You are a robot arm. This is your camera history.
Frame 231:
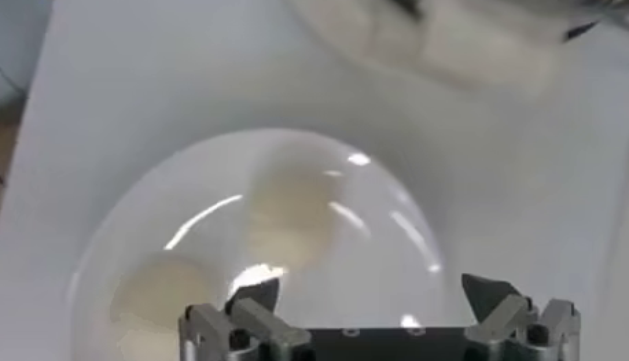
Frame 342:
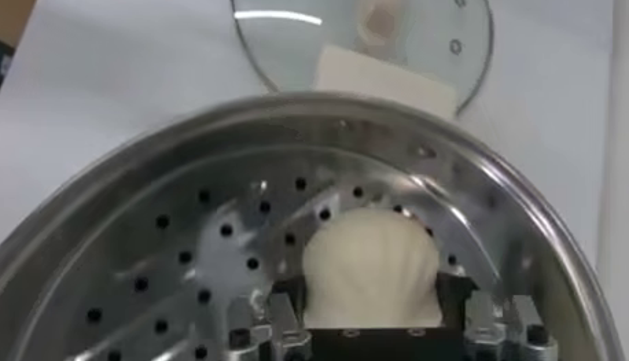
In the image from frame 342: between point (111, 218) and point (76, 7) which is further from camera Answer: It would be point (76, 7).
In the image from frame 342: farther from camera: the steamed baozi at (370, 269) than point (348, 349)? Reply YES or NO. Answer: YES
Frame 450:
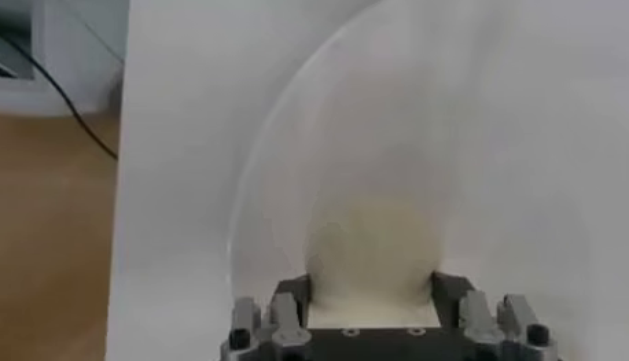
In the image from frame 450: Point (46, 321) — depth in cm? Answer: Depth: 101.3 cm.
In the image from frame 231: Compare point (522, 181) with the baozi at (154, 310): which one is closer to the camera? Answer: The baozi at (154, 310) is in front.
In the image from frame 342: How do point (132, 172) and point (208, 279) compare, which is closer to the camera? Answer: Point (132, 172) sits closer.
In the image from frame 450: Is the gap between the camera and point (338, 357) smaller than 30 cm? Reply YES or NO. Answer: YES
